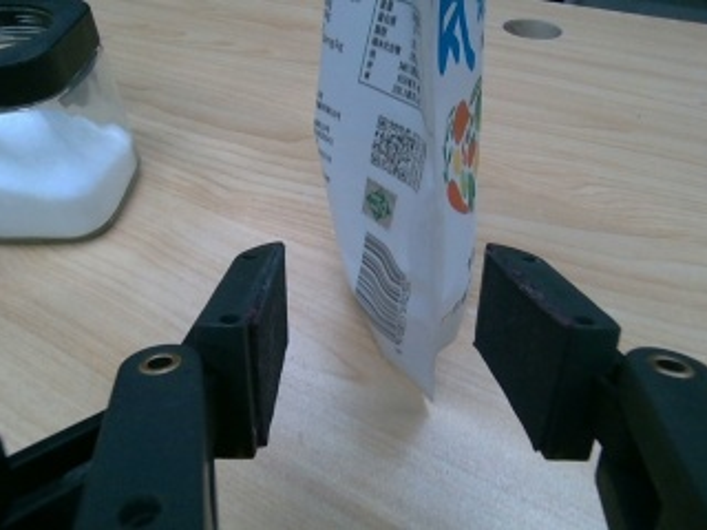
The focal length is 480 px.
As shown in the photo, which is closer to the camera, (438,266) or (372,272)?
(438,266)

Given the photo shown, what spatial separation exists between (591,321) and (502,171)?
0.649 ft

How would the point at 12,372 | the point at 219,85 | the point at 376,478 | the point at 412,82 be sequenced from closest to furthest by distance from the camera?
the point at 412,82
the point at 376,478
the point at 12,372
the point at 219,85

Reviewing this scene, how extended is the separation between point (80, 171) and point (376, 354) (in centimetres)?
14.9

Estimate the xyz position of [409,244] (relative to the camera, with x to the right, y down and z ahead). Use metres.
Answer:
(0.016, -0.006, 0.136)

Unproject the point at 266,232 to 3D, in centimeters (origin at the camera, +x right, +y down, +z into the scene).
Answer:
(-4.0, -1.5, 22.0)

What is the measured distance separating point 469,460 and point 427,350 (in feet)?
0.12

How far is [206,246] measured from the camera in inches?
8.39

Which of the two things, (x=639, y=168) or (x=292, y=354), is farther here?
(x=639, y=168)

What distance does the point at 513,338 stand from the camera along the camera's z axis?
0.09 metres

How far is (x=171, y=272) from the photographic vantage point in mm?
202

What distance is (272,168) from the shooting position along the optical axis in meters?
0.26

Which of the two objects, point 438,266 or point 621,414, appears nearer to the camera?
point 621,414

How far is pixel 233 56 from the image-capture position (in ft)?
1.20

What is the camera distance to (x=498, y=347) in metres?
0.09

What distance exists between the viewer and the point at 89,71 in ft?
0.65

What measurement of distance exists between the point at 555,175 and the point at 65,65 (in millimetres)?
230

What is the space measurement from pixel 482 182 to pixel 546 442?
0.625ft

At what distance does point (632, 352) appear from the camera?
0.07 metres

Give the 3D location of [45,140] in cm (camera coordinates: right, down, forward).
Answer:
(-13.1, -5.3, 20.0)

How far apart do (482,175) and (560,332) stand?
19.4 cm

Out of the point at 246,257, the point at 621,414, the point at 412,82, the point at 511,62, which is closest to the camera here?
the point at 621,414

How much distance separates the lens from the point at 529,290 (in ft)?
0.28
